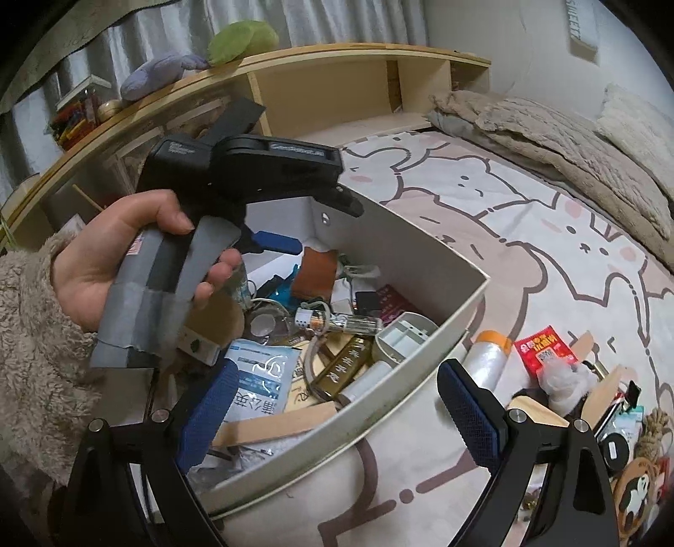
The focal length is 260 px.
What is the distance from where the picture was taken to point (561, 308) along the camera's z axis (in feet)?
0.846

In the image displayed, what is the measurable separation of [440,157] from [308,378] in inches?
24.09

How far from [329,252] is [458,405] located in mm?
282

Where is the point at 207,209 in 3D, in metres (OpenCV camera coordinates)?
(-0.081, -0.049, 0.139)

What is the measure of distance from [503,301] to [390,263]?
166 mm

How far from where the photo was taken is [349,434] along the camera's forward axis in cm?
16.0

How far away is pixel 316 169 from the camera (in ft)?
0.486

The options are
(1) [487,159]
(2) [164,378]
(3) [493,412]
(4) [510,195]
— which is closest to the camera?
(3) [493,412]

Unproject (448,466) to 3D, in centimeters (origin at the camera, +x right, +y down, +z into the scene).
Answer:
(9.5, 15.5, 17.2)

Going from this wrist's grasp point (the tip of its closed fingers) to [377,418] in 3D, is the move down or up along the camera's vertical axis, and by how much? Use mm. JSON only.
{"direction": "down", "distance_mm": 60}

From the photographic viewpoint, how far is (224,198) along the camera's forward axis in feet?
0.466

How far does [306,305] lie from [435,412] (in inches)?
6.42

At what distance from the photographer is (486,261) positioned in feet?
1.108

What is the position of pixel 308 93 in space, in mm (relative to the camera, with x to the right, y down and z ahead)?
(-102, -648, 676)

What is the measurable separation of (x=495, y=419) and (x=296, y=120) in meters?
0.904

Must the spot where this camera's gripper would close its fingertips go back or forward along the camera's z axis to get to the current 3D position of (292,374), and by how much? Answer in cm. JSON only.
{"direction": "forward", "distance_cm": 7.8}

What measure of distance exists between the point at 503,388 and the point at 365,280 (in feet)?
0.645

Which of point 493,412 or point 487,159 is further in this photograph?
point 487,159

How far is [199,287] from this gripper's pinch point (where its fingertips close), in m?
0.087

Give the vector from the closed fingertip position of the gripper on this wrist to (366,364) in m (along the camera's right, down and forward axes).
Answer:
(0.021, 0.027, 0.083)

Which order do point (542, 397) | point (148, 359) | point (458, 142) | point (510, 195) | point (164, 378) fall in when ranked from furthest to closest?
point (458, 142) > point (510, 195) > point (164, 378) > point (542, 397) > point (148, 359)

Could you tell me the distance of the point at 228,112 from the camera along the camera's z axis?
0.461ft

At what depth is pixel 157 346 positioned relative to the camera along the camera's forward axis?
103mm

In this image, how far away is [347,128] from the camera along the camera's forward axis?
73.7cm

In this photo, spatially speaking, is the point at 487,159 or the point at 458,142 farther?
the point at 458,142

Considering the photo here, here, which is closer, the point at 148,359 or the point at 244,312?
the point at 148,359

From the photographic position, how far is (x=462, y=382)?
90 mm
